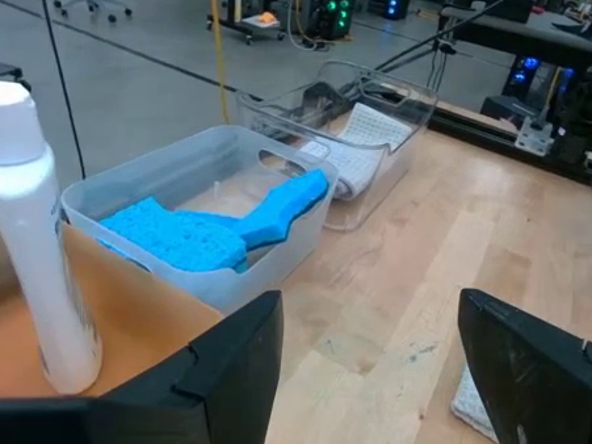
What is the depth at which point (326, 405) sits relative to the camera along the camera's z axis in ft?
0.938

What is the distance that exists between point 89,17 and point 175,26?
794 mm

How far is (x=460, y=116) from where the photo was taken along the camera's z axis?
775 millimetres

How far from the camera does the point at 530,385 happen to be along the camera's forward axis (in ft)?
0.234

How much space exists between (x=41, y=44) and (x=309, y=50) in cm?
241.3

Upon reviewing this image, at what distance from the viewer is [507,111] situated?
315.8 cm

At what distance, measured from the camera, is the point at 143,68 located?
3384 millimetres

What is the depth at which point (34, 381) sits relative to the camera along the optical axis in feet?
0.929

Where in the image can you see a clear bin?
(189, 166)

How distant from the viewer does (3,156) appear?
0.624 feet

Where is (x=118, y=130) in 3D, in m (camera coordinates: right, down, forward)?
(-0.996, -0.515, 2.486)

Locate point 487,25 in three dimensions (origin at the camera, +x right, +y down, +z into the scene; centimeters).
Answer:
(47.6, -48.7, 102.1)

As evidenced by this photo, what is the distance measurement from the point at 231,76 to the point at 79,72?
1.083m

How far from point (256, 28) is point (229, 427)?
4.920 meters

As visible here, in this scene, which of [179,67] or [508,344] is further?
[179,67]

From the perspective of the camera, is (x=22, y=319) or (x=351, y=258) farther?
(x=351, y=258)

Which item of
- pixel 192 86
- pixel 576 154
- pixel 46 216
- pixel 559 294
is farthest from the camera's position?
pixel 192 86

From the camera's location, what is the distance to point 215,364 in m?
0.068
